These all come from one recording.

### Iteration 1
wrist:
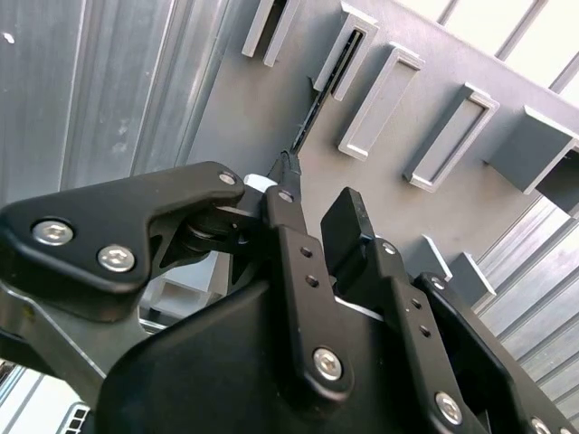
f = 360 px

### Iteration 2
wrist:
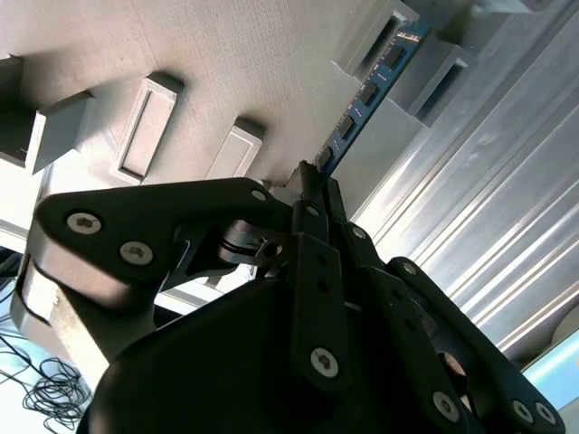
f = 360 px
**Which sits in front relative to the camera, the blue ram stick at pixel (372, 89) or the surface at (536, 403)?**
the surface at (536, 403)

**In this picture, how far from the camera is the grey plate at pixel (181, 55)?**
17.4 cm

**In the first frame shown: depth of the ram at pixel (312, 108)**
17.9 cm

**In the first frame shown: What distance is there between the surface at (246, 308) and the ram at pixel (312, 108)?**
12.7 cm

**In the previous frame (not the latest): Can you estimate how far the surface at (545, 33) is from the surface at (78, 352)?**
23.9 cm

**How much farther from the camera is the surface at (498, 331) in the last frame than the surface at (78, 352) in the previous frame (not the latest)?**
22.6 cm

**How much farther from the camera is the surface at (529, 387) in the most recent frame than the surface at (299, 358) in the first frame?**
2.9 cm

